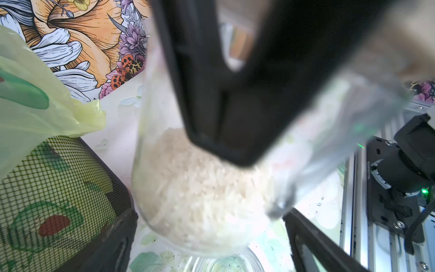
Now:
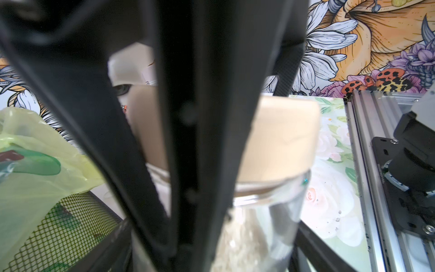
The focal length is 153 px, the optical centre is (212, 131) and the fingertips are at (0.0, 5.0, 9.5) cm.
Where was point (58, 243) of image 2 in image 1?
[46, 182]
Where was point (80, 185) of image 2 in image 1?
[71, 127]
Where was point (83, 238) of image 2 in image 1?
[73, 182]
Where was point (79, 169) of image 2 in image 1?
[70, 110]
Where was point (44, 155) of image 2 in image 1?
[29, 85]
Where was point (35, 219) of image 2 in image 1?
[20, 153]
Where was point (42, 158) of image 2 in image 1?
[26, 87]
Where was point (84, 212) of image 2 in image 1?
[74, 158]
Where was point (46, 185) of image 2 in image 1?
[31, 119]
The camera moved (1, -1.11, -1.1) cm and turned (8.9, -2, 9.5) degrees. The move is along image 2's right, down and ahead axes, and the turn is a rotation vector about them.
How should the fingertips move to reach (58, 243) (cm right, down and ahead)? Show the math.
In image 1: (46, 182)
Lens distortion: small
Corrected for the turn = (46, 182) rotated by (-8.9, 2, -9.5) degrees = (57, 236)
Disparity in y = 236 − 243 = -7 px, too small to triangulate
Depth ≈ 15.2 cm
Right of the camera ≈ -15.4 cm
Down from the camera ≈ 10.4 cm
Offset = (right, down, depth) − fingertips = (-15.4, 10.4, 15.2) − (0.0, 5.0, 9.5) = (-15.4, 5.4, 5.7) cm
Would closing now pinch that exact spot? no
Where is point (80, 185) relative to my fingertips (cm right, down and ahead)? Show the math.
In image 1: (71, 127)
Lens distortion: small, but non-square pixels can throw off triangulation
Depth ≈ 15.0 cm
Right of the camera ≈ -13.0 cm
Down from the camera ≈ 4.9 cm
Offset = (right, down, depth) − fingertips = (-13.0, 4.9, 15.0) − (0.0, 5.0, 9.5) = (-13.0, -0.1, 5.5) cm
Would closing now pinch that exact spot? no
